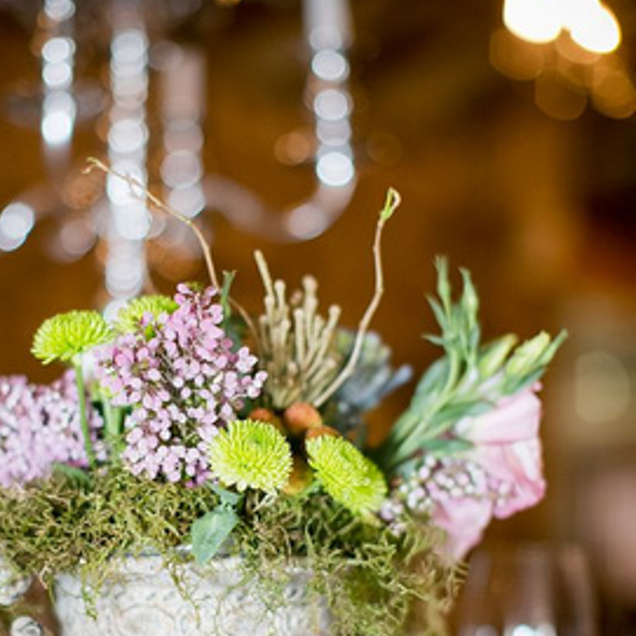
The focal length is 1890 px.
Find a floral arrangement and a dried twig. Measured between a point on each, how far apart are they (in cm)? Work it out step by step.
Floral arrangement: pixel (266, 456), depth ≈ 83.5 cm
Dried twig: pixel (374, 301), depth ≈ 89.8 cm
Offset in the image plane ≈ 9.0 cm
Depth offset = 89.8 - 83.5 = 6.3 cm
Distance = sqrt(offset in the image plane^2 + depth offset^2) = sqrt(9.0^2 + 6.3^2) = 11.0 cm
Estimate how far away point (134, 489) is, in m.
0.863
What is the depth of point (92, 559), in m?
0.861
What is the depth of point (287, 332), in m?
0.955
